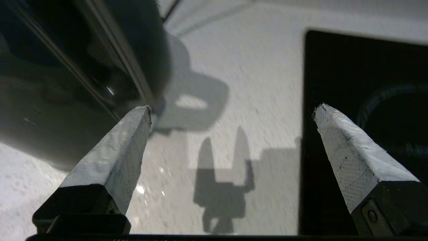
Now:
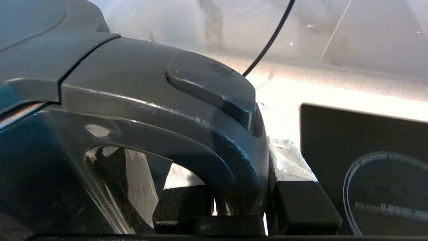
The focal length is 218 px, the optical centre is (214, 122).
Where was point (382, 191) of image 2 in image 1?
[405, 128]
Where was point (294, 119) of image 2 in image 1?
[295, 44]
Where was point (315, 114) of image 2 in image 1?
[322, 38]
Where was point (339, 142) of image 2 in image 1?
[351, 70]
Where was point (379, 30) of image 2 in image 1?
out of view
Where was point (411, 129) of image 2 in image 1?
out of view
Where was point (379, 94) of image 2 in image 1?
[406, 15]
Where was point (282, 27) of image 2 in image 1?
out of view
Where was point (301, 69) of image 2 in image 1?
out of view
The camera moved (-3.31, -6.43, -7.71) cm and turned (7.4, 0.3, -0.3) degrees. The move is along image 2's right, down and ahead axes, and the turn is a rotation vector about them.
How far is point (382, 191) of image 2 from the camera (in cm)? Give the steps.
Match in image 1: (405, 128)
Lens distortion: small
With the camera's turn undone = (405, 128) rotated by (-7.4, -0.3, 0.3) degrees = (405, 157)
Parallax in y = 157 - 191 = -34 px
Pixels from centre = 157 - 122 = 35 px
Depth = (focal length * move down - pixels from centre * move ahead) / parallax = (218 * (-6.43) - 35 * (-7.71)) / (-34) = (-1401.74 - (-269.85)) / (-34) = -1131.89 / (-34) = 33.3 cm
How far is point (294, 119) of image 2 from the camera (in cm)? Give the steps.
Match in image 1: (295, 44)
Lens distortion: small
With the camera's turn undone = (295, 44) rotated by (-7.4, -0.3, 0.3) degrees = (291, 75)
Parallax in y = 75 - 119 = -44 px
Pixels from centre = 75 - 122 = -47 px
Depth = (focal length * move down - pixels from centre * move ahead) / parallax = (218 * (-6.43) - (-47) * (-7.71)) / (-44) = (-1401.74 - 362.37) / (-44) = -1764.11 / (-44) = 40.1 cm
